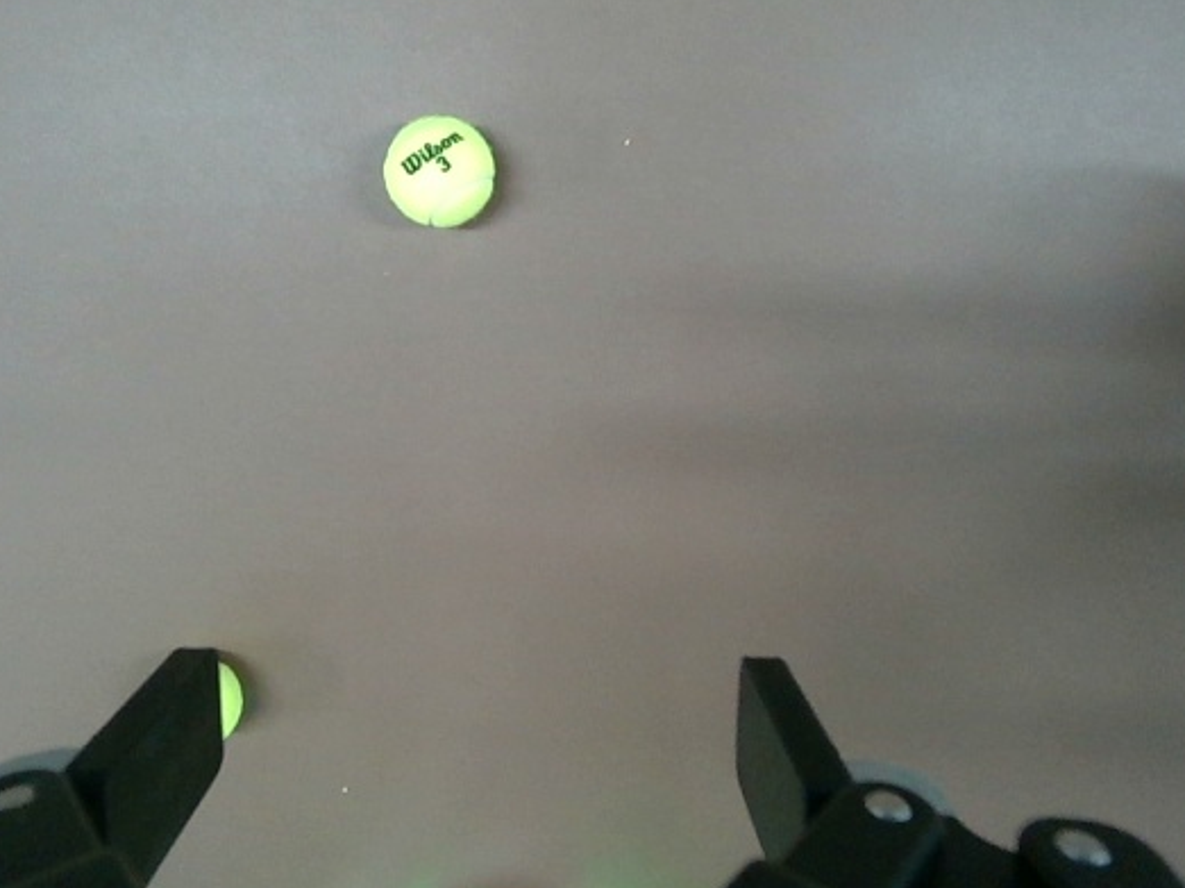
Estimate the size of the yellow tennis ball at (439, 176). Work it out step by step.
Real size ≈ 6.6 cm
Edge pixels: (439, 116), (439, 225)
Size in pixels = 225 − 116 = 109 px
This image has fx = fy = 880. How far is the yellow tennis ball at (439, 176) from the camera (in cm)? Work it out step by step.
Depth = focal length × real size ÷ size in pixels = 880 × 6.6 ÷ 109 = 53.3 cm
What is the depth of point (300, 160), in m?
0.59
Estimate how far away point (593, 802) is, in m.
0.68
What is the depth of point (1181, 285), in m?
0.59
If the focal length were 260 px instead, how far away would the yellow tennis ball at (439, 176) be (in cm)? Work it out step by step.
Depth = focal length × real size ÷ size in pixels = 260 × 6.6 ÷ 109 = 15.7 cm
